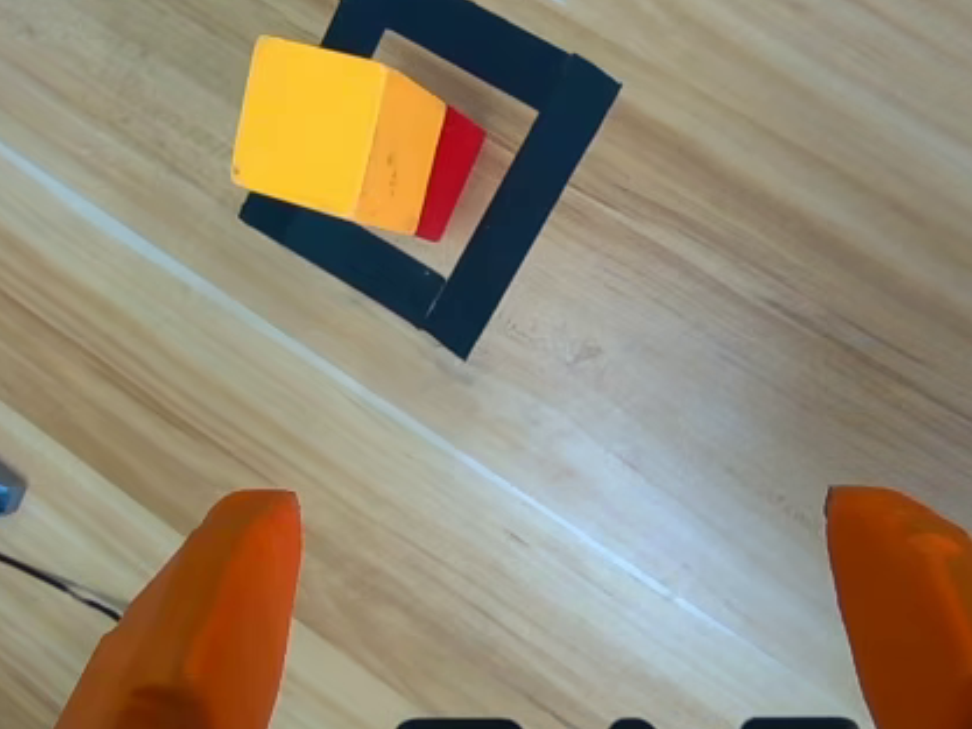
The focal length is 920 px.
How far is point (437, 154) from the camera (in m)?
0.267
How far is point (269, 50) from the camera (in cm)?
23.2
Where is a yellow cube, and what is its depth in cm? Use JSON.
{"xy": [339, 133], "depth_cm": 22.9}
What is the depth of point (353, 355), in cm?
32.5
